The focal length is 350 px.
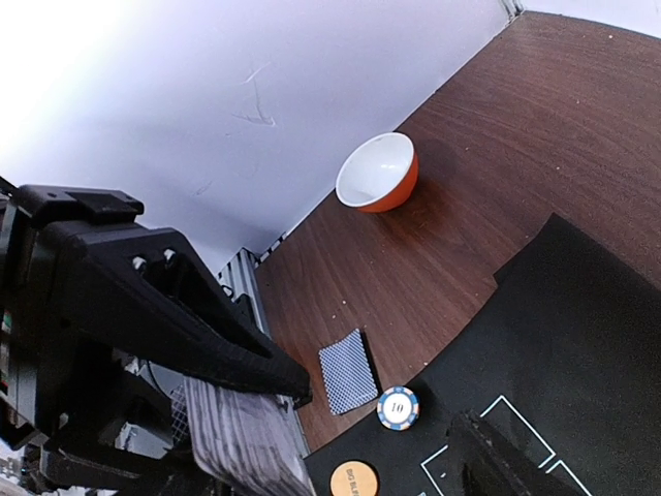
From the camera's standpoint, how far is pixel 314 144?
58.7 cm

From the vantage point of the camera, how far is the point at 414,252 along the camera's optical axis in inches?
15.73

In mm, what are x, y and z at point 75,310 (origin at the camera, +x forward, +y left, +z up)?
(70, 65, -16)

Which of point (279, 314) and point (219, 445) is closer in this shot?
point (219, 445)

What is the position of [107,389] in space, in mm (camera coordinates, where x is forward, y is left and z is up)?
(117, 96, -60)

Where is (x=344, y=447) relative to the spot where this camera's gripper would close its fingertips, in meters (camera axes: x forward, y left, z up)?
(0.222, -0.007, -0.150)

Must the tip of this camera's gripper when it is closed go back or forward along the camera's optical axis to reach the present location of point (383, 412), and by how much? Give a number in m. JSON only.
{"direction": "forward", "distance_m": 0.200}

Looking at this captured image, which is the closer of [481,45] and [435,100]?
[435,100]

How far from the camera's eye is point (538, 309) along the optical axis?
26.6 centimetres

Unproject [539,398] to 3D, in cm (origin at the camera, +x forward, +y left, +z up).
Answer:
(23.2, -16.5, -12.4)

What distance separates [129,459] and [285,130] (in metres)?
0.537

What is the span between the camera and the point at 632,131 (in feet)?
0.892

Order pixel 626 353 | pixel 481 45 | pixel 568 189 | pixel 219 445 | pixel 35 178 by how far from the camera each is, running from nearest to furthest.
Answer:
pixel 219 445, pixel 626 353, pixel 568 189, pixel 35 178, pixel 481 45

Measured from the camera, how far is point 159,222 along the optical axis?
579mm

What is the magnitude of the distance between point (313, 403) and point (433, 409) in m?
0.152

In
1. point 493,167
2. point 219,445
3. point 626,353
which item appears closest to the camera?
point 219,445

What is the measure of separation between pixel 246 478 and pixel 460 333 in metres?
0.280

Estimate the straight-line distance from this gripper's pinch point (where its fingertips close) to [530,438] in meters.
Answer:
0.224

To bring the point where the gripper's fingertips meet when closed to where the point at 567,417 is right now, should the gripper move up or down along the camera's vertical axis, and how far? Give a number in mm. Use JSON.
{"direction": "down", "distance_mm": 80}

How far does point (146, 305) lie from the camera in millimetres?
76

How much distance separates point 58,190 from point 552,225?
1.144ft

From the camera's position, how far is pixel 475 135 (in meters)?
0.425

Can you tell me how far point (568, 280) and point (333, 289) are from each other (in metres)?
0.287

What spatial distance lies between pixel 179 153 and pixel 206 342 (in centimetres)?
51.8

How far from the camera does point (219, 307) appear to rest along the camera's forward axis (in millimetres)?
115

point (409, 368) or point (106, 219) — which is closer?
point (106, 219)

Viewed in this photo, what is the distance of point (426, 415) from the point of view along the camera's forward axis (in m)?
0.288
